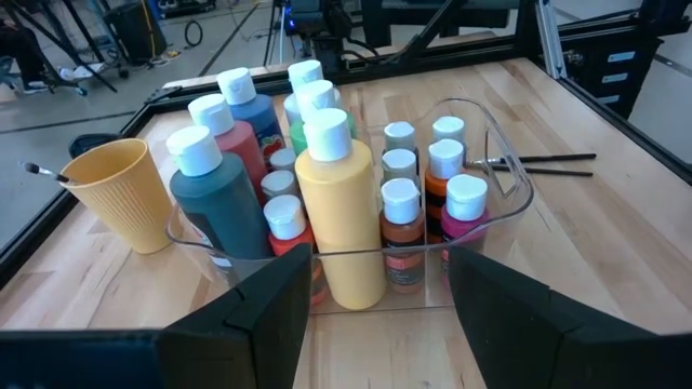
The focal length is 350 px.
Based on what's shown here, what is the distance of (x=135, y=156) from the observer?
36.6cm

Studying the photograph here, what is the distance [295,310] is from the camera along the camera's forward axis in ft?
0.28

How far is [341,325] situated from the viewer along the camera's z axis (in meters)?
0.28

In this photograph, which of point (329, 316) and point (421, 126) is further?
point (421, 126)

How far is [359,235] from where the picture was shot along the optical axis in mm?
233

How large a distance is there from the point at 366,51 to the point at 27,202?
243.6 centimetres

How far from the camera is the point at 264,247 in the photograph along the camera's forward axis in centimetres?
25.8

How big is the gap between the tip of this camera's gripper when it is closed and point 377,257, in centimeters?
13.2

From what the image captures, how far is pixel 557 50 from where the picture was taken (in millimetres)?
571

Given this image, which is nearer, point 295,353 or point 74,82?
point 295,353

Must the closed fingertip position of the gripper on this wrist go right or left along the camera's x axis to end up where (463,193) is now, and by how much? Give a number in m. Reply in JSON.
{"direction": "right", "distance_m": 0.066}

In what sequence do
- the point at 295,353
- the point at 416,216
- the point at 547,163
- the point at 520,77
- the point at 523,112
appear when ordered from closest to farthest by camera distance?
1. the point at 295,353
2. the point at 416,216
3. the point at 547,163
4. the point at 523,112
5. the point at 520,77

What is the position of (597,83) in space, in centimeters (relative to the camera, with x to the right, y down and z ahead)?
(48.8, -22.4, 68.1)

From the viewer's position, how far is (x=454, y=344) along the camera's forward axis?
0.853 ft

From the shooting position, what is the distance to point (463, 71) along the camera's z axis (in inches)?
24.94

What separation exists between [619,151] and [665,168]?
0.04 m

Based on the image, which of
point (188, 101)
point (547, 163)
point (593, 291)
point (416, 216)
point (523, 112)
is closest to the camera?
point (416, 216)

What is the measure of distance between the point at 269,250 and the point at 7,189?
2.95 m

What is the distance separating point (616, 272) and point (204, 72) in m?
3.64

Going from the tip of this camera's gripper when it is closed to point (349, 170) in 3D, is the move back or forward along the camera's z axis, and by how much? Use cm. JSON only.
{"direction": "forward", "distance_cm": 9.8}

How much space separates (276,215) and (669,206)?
36.5 cm

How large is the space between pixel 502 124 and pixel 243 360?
498 mm

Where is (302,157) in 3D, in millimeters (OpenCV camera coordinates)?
(-30, -26, 222)

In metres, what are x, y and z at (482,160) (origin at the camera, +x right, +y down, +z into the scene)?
(0.161, -0.045, 0.421)

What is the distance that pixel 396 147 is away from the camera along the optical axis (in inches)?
11.99

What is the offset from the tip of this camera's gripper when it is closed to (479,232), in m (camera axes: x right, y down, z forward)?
(0.075, 0.004, 0.118)

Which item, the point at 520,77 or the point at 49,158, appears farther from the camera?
the point at 49,158
